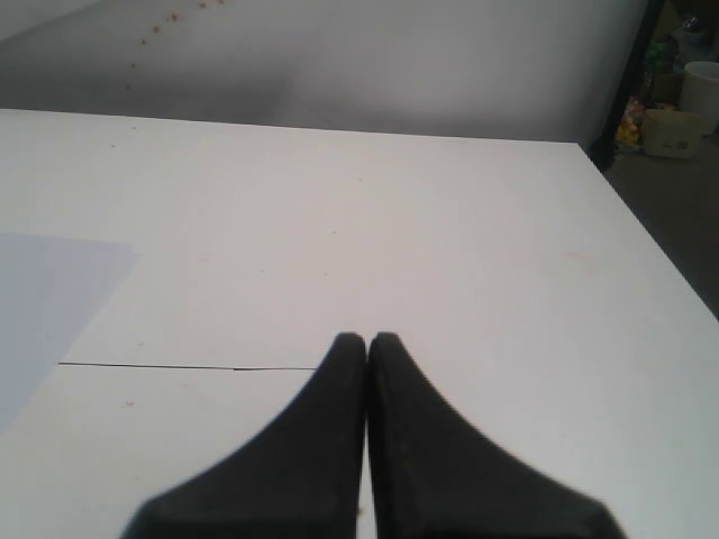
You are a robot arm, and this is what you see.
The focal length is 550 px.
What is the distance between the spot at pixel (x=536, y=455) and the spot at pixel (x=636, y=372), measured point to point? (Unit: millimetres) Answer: 110
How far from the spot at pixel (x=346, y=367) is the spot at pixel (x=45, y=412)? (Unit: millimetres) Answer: 281
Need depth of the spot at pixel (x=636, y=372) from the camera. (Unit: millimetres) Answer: 373
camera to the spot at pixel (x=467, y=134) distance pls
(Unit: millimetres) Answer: 738
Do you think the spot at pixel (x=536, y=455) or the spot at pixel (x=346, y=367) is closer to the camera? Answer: spot at pixel (x=346, y=367)
